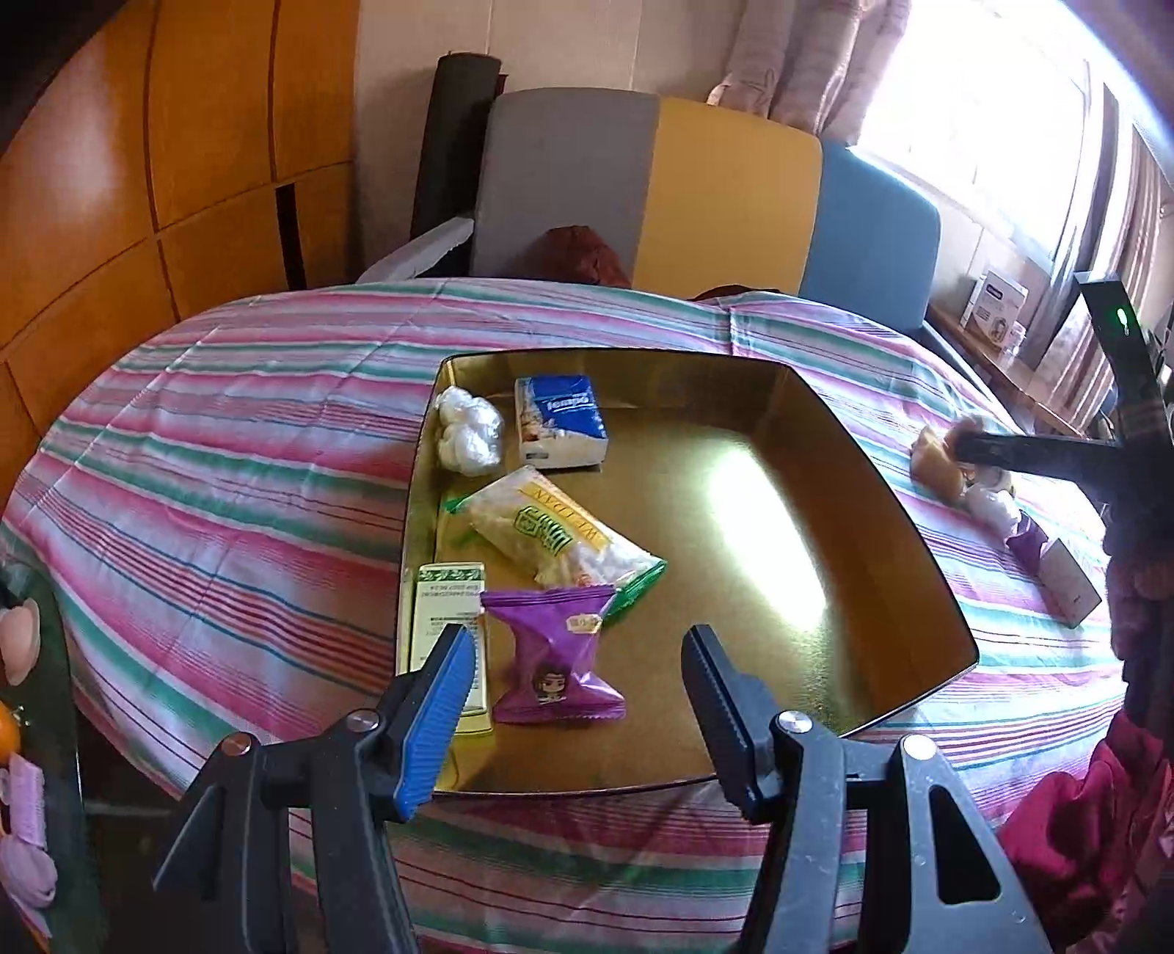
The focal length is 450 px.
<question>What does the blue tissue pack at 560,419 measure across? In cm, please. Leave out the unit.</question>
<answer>5.2</answer>
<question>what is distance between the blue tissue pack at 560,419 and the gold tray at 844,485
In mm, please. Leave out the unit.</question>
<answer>201</answer>
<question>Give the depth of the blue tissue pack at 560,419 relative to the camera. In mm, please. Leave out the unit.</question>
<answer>276</answer>
